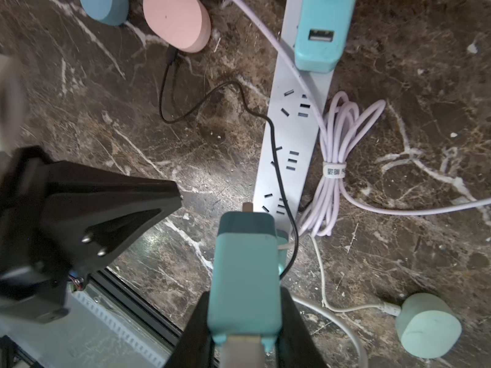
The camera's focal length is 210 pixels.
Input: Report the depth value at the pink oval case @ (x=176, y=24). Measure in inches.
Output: Looks like 7.0 in.
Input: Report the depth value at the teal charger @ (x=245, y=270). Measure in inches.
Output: Looks like 3.1 in.
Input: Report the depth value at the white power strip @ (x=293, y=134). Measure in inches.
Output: Looks like 6.8 in.
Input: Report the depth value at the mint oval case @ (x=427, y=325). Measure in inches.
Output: Looks like 7.7 in.
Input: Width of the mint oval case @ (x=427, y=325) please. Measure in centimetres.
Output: About 5.7 cm, judging by the image.
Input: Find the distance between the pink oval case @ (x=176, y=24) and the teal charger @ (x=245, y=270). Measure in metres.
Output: Roughly 0.196 m.
